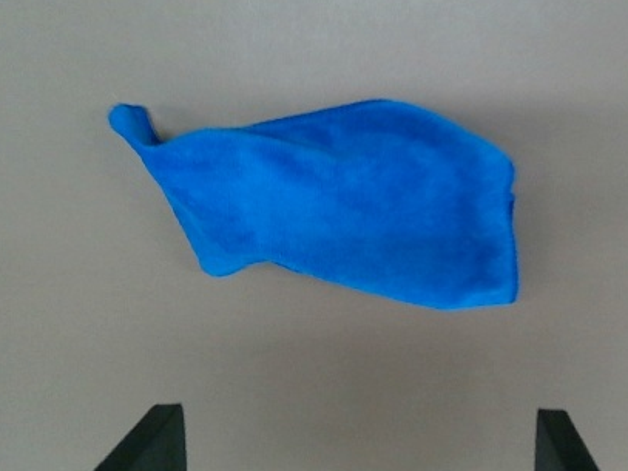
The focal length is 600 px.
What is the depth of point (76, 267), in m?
0.445
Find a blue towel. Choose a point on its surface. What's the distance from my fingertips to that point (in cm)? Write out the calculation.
Where the fingertips would meet: at (365, 420), depth ~ 16.4 cm
Blue towel: at (375, 196), depth ~ 42.3 cm
Forward = object depth - fingertip depth = 42.3 - 16.4 = 25.9 cm
Right of the fingertips ~ -1.0 cm
Down from the fingertips ~ -6.4 cm
Distance = sqrt(forward**2 + right**2 + down**2) = sqrt(25.9**2 + (-1.0)**2 + (-6.4)**2) = 26.7 cm
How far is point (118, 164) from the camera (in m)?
0.426
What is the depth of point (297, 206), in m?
0.408
